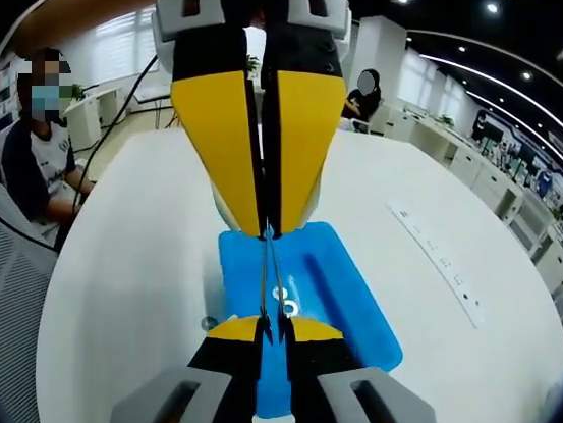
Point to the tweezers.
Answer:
(264, 282)

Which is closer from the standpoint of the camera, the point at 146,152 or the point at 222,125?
the point at 222,125

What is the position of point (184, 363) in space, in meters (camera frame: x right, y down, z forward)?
(-0.084, 0.132, 0.140)

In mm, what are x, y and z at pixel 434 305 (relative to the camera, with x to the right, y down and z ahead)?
(208, 123, 217)

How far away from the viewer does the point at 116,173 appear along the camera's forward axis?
0.351 m

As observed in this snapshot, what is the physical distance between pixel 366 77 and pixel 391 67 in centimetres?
246.8

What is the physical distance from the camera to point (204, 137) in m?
0.052

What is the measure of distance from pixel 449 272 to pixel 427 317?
0.387ft

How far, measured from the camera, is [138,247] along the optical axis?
0.229 m

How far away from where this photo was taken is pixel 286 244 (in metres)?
0.237

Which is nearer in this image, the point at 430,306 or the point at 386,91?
the point at 430,306

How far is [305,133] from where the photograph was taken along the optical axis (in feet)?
0.187

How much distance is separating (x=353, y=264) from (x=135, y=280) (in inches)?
9.18

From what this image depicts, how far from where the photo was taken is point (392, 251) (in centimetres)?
29.1

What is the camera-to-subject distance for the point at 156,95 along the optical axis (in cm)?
53.4

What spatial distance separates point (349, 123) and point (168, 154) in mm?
1899

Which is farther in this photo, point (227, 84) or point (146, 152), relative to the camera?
point (146, 152)

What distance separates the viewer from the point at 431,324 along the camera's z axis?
19.4 cm
